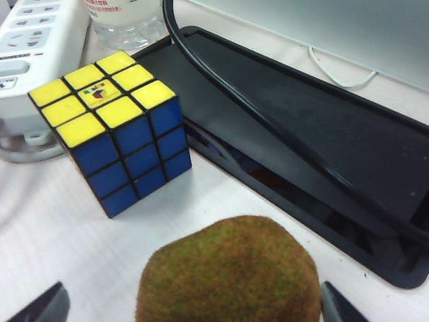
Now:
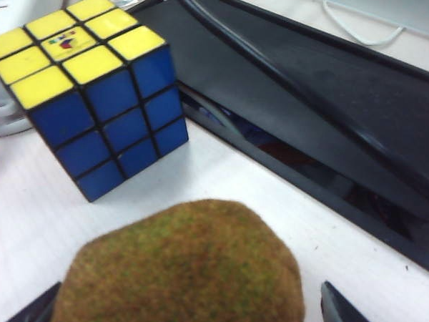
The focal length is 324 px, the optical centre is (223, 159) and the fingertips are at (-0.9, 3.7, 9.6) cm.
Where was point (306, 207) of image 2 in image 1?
[286, 224]
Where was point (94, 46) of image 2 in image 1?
[120, 96]
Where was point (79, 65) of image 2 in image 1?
[109, 112]
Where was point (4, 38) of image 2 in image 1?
[48, 87]
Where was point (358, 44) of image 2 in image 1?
[337, 86]
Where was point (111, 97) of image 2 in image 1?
[133, 137]
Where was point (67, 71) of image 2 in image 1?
[100, 117]
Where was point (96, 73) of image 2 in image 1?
[122, 119]
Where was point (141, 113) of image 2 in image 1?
[154, 147]
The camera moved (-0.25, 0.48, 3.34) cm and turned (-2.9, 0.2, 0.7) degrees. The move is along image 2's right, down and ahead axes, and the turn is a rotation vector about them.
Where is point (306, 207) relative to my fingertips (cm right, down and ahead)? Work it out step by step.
In image 1: (286, 224)
Lens distortion: small
Without the rotation = (286, 224) rotated by (2.9, -0.2, -0.7) degrees = (285, 206)
Parallax in x = 285 − 306 = -21 px
Pixels from centre = 285 − 223 = 62 px
Depth = (focal length × move right − pixels from centre × move ahead) ÷ parallax = (324 × (-0.25) − 62 × 3.34) ÷ (-21) = (-81 − 207.08) ÷ (-21) = -288.08 ÷ (-21) = 13.7 cm
Right of the camera = (x − centre x) × depth ÷ focal length = (306 − 223) × 13.7 ÷ 324 = 3.5 cm
Down from the camera = (y − centre y) × depth ÷ focal length = (207 − 159) × 13.7 ÷ 324 = 2.0 cm
Offset = (right, down, depth) − fingertips = (3.5, 2.0, 13.7) − (-0.9, 3.7, 9.6) = (4.4, -1.7, 4.1) cm
Is that point where the fingertips would close? no
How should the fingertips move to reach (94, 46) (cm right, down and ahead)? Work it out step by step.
In image 1: (120, 96)
Lens distortion: small
Without the rotation = (120, 96) rotated by (2.9, -0.2, -0.7) degrees = (117, 80)
Parallax in y = 80 − 46 = 34 px
Pixels from centre = 80 − 159 = -79 px
Depth = (focal length × move down − pixels from centre × move ahead) ÷ parallax = (324 × 0.48 − (-79) × 3.34) ÷ 34 = (155.52 − (-263.86)) ÷ 34 = 419.38 ÷ 34 = 12.3 cm
Right of the camera = (x − centre x) × depth ÷ focal length = (94 − 223) × 12.3 ÷ 324 = -4.9 cm
Down from the camera = (y − centre y) × depth ÷ focal length = (46 − 159) × 12.3 ÷ 324 = -4.3 cm
Offset = (right, down, depth) − fingertips = (-4.9, -4.3, 12.3) − (-0.9, 3.7, 9.6) = (-4.0, -8.0, 2.7) cm
Is that point where the fingertips would close? no
